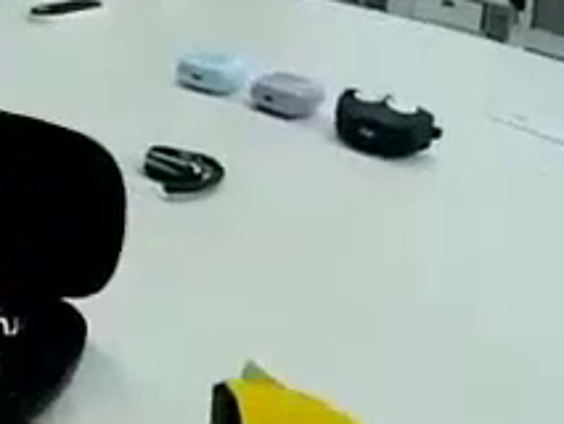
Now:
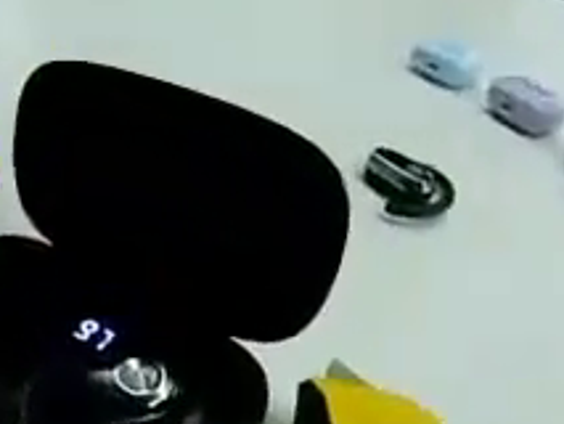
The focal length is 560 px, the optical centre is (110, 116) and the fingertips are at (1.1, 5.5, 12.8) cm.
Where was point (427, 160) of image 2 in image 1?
[196, 149]
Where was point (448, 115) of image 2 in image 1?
[216, 114]
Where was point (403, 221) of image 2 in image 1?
[180, 197]
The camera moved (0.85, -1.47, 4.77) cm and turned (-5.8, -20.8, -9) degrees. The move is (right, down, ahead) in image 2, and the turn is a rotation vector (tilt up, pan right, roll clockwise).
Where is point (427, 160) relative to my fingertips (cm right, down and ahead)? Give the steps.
Same point in image 1: (196, 149)
Lens distortion: too large to triangulate
Depth by eye ≈ 23.5 cm
Right of the camera ≈ 15.1 cm
Down from the camera ≈ 2.1 cm
From the fingertips = (right, down, depth) - fingertips = (15.1, 2.1, 23.5) - (1.1, 5.5, 12.8) = (14.0, -3.4, 10.7) cm
Between the fingers? no
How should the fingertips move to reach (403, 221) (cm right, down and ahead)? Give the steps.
Same point in image 1: (180, 197)
Lens distortion: too large to triangulate
Depth by eye ≈ 19.3 cm
Right of the camera ≈ 11.4 cm
Down from the camera ≈ 4.1 cm
From the fingertips = (right, down, depth) - fingertips = (11.4, 4.1, 19.3) - (1.1, 5.5, 12.8) = (10.3, -1.4, 6.5) cm
Between the fingers? no
